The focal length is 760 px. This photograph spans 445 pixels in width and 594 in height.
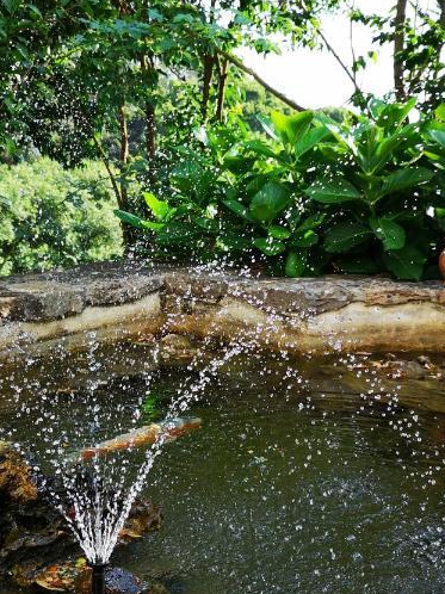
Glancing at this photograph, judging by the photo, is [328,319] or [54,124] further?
[54,124]

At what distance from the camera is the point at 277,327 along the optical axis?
4843 millimetres

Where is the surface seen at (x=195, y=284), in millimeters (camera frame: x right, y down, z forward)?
(-187, -84, 5153)

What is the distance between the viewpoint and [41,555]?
2325 millimetres

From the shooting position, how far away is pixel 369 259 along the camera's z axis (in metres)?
5.56

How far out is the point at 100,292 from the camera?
4.79m

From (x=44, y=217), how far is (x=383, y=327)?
5.21 metres

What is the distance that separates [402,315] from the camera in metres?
4.84

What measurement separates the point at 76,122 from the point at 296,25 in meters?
2.83

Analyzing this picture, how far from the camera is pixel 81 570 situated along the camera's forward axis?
231 cm

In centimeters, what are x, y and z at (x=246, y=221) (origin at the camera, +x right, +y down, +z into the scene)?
(18, -58, 588)

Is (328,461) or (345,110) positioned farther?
(345,110)

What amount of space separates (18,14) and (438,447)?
3826 mm

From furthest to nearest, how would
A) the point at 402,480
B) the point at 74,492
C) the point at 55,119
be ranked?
the point at 55,119 → the point at 402,480 → the point at 74,492

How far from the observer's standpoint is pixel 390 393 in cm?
406

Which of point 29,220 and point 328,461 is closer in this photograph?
point 328,461

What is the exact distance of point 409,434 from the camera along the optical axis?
11.5ft

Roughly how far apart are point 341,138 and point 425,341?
5.31 feet

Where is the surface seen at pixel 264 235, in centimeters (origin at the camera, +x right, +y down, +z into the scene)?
(31, -46, 579)

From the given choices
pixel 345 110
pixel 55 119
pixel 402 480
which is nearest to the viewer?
pixel 402 480

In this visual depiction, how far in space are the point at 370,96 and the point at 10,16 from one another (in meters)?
3.45

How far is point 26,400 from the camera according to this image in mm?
3783

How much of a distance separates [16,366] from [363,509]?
88.0 inches
